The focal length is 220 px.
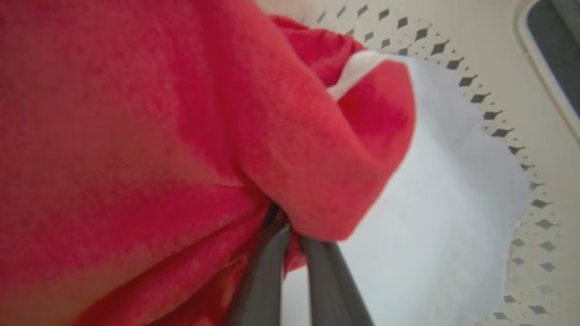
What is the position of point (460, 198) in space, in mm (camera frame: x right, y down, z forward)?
(129, 20, 163)

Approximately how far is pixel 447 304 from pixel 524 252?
0.196 ft

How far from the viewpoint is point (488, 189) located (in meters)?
0.15

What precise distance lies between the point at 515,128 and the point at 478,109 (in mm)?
22

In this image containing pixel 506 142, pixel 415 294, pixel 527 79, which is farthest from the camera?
pixel 415 294

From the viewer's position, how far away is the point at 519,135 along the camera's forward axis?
121mm

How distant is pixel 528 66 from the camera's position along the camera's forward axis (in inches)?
4.07

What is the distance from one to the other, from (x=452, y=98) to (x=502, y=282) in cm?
12.5

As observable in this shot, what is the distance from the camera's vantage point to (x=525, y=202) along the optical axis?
0.13m

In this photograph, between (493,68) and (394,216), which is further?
(394,216)

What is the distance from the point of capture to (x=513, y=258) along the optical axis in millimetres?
137

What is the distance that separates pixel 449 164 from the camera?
0.16 meters

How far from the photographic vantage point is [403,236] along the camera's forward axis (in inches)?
6.25

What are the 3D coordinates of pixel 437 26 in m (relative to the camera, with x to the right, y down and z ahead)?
(0.083, -0.082, 0.119)

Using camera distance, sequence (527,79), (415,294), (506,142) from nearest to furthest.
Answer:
(527,79), (506,142), (415,294)

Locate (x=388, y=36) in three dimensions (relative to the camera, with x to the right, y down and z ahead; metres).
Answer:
(0.062, -0.086, 0.136)

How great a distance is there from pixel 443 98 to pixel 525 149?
55 millimetres

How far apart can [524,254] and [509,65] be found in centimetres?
11.7

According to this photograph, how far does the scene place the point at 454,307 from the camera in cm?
14.7

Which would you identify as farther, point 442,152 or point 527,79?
point 442,152

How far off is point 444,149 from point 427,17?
0.09 metres

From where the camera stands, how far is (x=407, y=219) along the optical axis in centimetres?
16.1

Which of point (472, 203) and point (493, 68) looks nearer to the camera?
point (493, 68)
